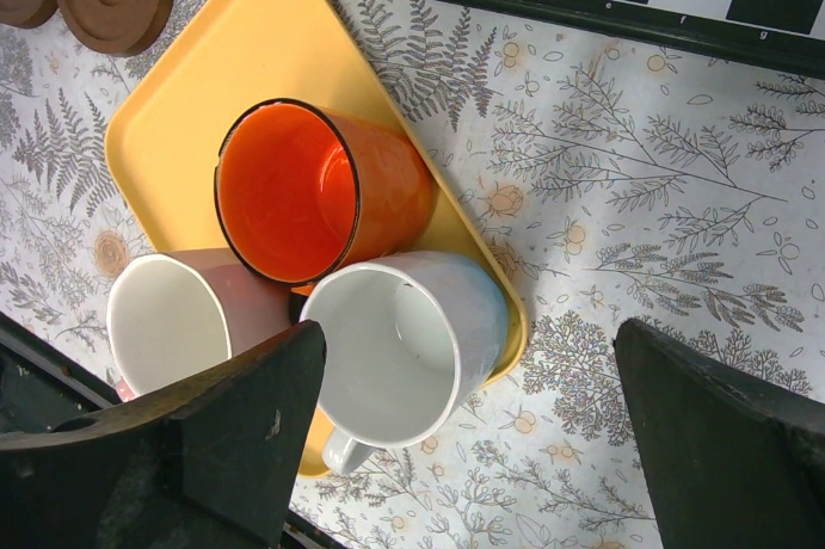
<question>Point to the orange-red cup. It may not be in the frame, in which case answer 'can't see it'.</question>
<answer>column 308, row 191</answer>
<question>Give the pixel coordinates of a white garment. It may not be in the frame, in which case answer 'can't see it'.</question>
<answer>can't see it</answer>
<question>Give the depth of the yellow tray at column 177, row 108 relative to the camera. (in mm)
It may not be in the frame, in which case answer 'can't see it'.</question>
<answer>Around 370 mm.</answer>
